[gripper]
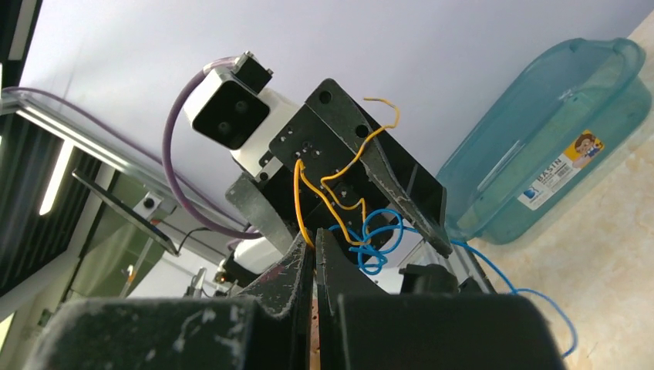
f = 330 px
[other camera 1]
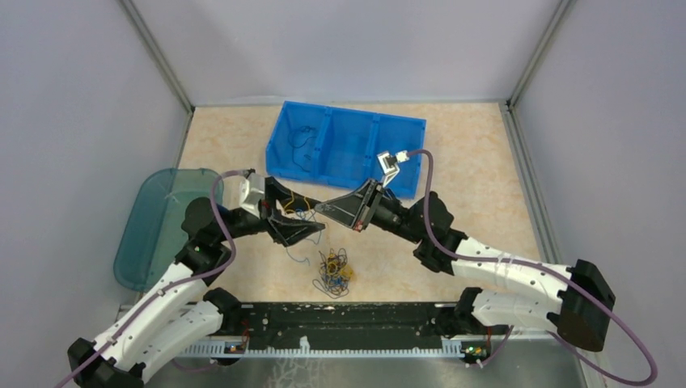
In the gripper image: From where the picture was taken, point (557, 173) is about 0.464m away.
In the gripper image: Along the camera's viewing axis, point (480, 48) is 0.623m out.
